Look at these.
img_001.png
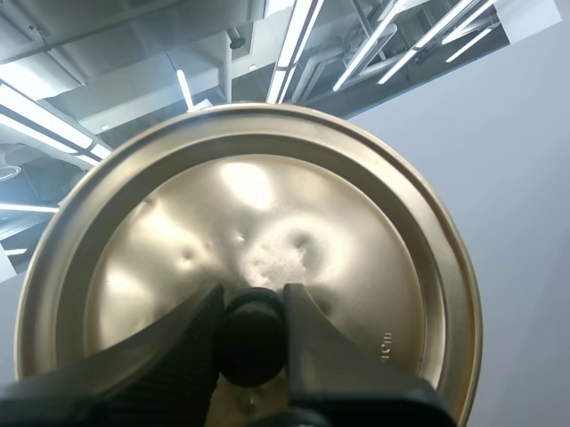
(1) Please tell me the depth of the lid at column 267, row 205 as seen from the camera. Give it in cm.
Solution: 15.3
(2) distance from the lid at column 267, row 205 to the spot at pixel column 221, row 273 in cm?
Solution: 3.6
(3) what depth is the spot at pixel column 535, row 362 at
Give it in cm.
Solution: 51.9
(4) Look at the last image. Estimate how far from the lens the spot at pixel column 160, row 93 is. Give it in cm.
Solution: 314.8
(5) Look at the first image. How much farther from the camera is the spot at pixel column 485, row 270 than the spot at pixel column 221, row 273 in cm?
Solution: 36.0
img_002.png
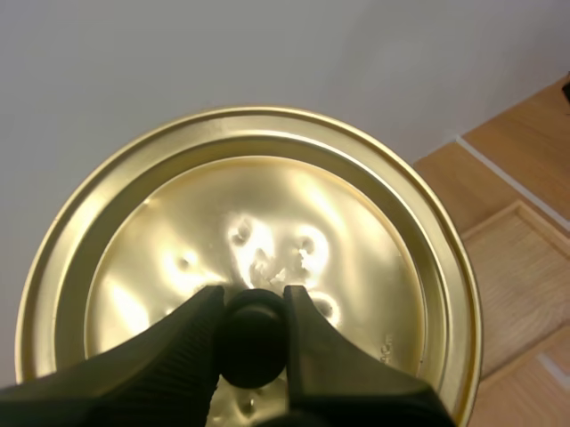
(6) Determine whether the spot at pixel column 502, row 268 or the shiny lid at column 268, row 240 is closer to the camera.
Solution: shiny lid at column 268, row 240
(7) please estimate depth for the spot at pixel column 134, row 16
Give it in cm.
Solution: 23.2
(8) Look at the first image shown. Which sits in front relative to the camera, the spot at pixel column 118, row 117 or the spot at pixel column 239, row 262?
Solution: spot at pixel column 239, row 262
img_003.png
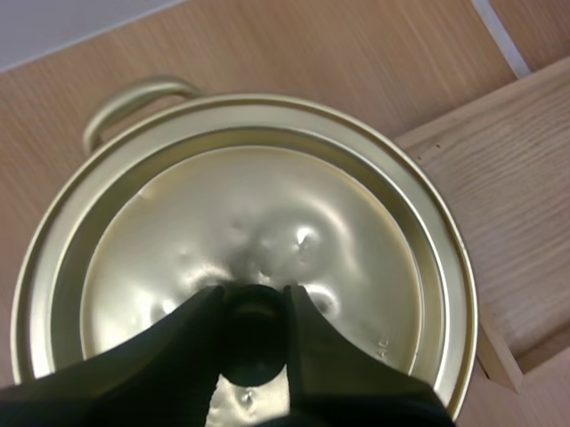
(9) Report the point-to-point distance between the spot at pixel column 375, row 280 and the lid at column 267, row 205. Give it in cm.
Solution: 5.6
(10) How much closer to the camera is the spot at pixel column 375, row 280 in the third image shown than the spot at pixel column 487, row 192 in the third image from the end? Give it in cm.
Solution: 36.2
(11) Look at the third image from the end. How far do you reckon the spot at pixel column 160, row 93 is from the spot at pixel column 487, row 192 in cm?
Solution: 320.7
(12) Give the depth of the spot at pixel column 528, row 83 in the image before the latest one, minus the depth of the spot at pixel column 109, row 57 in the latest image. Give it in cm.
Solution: 36.0
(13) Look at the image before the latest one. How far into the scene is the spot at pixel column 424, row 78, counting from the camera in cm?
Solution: 43.7
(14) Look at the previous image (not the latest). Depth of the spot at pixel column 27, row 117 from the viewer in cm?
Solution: 24.5
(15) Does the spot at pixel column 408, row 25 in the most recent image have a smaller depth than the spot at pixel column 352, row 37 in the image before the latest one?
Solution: yes
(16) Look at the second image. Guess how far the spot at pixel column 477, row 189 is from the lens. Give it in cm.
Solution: 53.6
